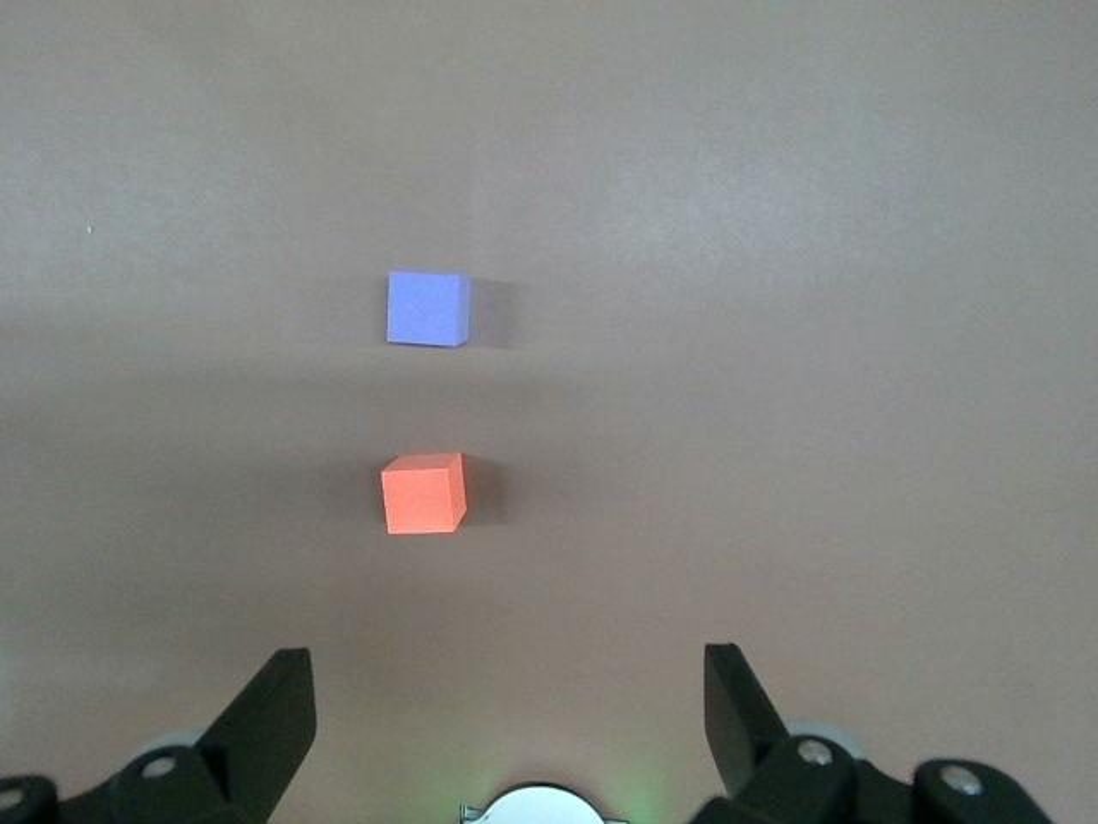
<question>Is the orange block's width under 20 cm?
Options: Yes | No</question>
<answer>Yes</answer>
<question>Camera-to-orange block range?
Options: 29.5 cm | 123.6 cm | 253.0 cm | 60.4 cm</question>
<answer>60.4 cm</answer>
